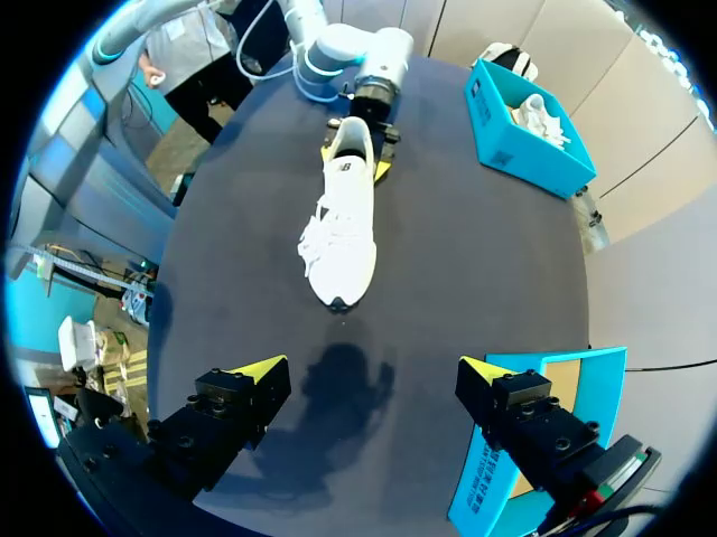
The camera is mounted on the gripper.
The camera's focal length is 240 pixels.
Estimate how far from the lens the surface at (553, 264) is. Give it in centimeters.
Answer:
Roughly 41.8 centimeters
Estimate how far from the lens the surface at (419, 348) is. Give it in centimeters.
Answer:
Roughly 35.2 centimeters
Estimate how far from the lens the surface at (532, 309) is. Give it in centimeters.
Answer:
Roughly 38.7 centimeters
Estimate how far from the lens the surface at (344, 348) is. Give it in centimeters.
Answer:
Roughly 34.2 centimeters
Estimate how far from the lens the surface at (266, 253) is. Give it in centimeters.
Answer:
Roughly 36.4 centimeters
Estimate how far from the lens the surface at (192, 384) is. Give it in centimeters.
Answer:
Roughly 29.2 centimeters
